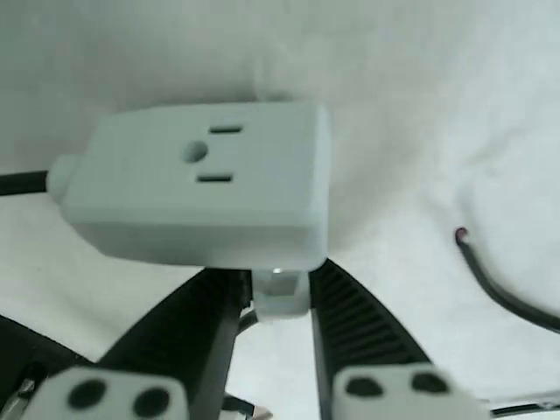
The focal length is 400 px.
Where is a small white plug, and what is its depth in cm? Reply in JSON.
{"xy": [280, 297], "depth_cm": 12.0}
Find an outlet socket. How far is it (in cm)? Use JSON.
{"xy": [197, 179], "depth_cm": 7.9}
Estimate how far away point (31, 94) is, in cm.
10.3
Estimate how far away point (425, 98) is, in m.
0.087
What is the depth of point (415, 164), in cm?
10.0
